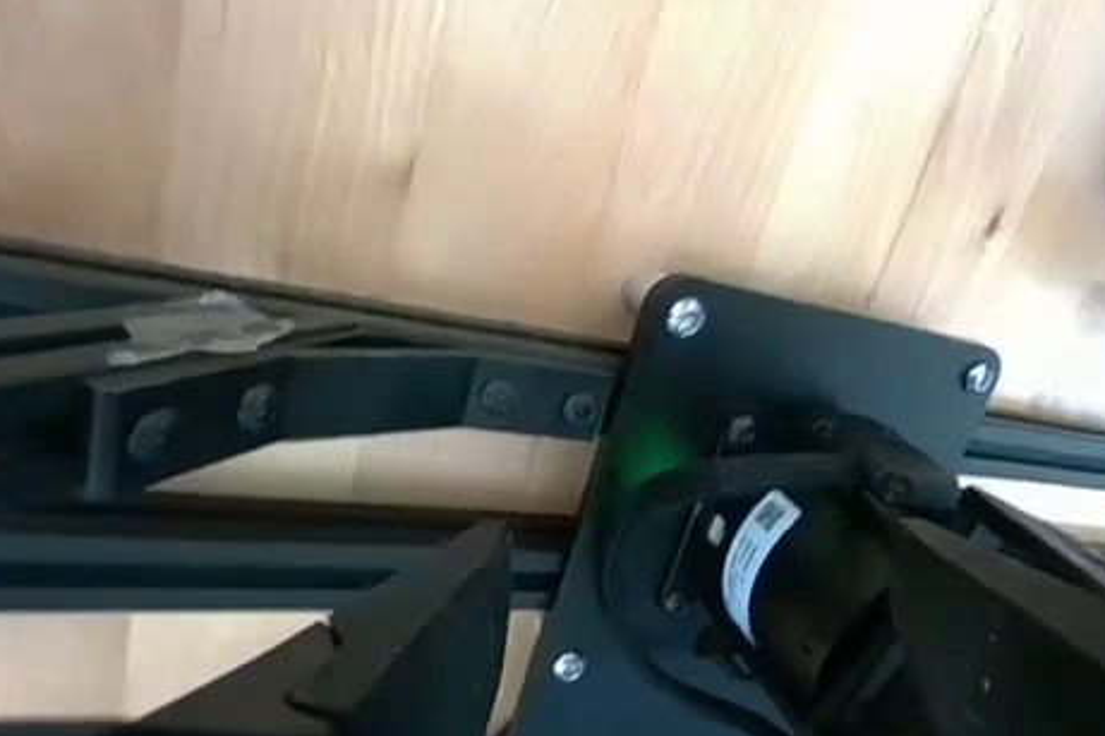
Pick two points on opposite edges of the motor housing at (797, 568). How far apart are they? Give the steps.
Real size ≈ 4.4 cm
Opposite edges: (748, 502), (857, 648)
Size in the image = sqrt((857 - 748)^2 + (648 - 502)^2) = 182 px
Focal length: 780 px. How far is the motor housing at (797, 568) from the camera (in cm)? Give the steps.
Distance from the camera = focal length * real size / size in the image = 780 * 4.4 / 182 = 18.9 cm
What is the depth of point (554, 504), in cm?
22.1
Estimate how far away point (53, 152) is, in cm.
14.4
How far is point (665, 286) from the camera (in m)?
0.18
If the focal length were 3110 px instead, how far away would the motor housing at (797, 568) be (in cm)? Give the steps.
Distance from the camera = focal length * real size / size in the image = 3110 * 4.4 / 182 = 75.2 cm
